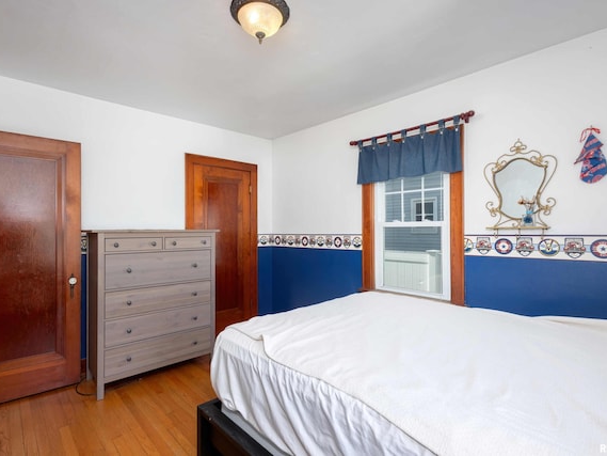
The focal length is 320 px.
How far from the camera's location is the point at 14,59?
2.18 meters

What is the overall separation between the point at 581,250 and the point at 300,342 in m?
1.92

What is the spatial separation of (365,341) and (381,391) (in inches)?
16.5

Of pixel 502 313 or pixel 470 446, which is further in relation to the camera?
pixel 502 313

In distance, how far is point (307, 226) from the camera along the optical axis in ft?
12.3

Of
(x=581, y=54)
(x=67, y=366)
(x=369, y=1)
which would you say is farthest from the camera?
(x=67, y=366)

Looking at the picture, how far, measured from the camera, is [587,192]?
6.84ft

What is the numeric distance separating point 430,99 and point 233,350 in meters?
2.52

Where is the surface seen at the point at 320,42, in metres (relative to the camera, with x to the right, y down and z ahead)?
(0.11, -1.18, 2.05)

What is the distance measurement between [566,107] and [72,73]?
3.47 meters

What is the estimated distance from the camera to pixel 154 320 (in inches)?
102

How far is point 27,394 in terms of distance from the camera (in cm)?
233

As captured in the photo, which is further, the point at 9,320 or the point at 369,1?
the point at 9,320

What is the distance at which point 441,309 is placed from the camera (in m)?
2.00

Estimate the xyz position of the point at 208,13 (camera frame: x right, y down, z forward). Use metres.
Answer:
(-0.52, -1.18, 1.76)

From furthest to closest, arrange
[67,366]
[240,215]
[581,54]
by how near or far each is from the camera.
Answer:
[240,215] > [67,366] > [581,54]

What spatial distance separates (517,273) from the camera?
7.62ft

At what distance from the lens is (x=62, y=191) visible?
8.19ft

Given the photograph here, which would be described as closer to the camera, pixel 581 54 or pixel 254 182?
pixel 581 54

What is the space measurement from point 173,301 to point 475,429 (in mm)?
2427

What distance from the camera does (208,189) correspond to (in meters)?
3.62

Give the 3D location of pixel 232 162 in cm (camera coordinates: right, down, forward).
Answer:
(-85, -77, 379)

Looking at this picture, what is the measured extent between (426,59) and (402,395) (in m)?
2.22
